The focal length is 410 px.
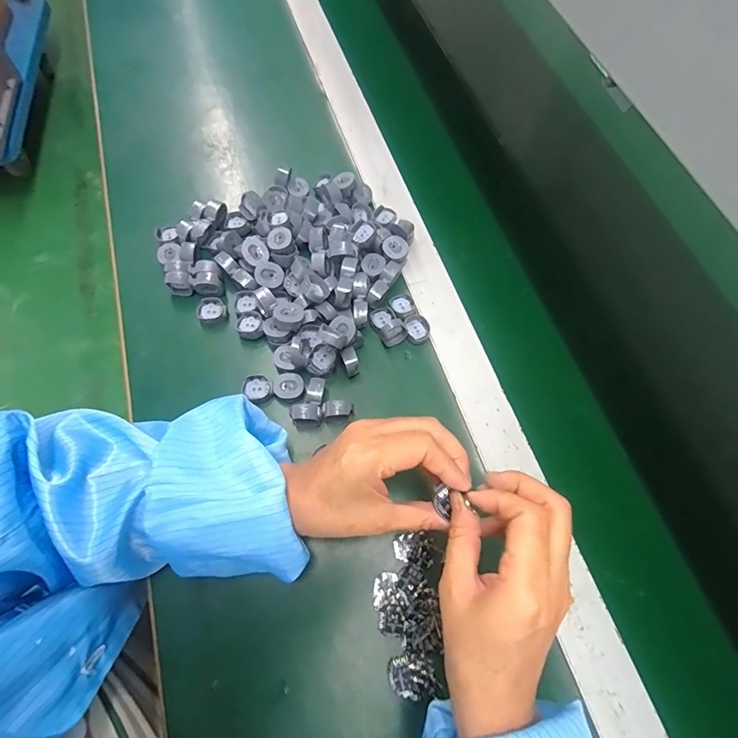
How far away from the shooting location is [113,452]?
319 millimetres

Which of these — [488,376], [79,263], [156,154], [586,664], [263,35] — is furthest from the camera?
[79,263]

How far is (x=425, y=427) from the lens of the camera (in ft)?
0.897

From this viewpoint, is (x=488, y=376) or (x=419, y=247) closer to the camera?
(x=488, y=376)

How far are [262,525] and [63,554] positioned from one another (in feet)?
0.427

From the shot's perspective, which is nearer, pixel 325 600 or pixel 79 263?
pixel 325 600

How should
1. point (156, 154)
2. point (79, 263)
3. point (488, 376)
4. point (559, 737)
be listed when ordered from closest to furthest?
point (559, 737)
point (488, 376)
point (156, 154)
point (79, 263)

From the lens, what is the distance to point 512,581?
0.222m

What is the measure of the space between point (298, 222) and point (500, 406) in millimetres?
284

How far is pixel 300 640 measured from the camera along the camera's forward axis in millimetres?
319

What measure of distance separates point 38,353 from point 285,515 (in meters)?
1.302

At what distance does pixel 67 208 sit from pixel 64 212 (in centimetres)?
1.8

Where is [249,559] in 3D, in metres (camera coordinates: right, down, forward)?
(-0.080, 0.126, 0.272)

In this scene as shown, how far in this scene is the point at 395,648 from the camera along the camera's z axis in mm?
316

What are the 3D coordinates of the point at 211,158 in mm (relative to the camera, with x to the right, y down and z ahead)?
(-196, -262, 510)

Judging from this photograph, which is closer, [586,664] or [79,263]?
[586,664]

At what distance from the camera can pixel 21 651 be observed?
225 millimetres

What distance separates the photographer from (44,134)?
1454 mm

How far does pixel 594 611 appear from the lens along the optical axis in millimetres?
332

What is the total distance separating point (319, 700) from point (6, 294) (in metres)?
1.412

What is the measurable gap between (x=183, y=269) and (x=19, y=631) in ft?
1.026

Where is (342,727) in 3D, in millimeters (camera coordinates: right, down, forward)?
(-19, 263, 300)

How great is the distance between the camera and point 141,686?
327 millimetres
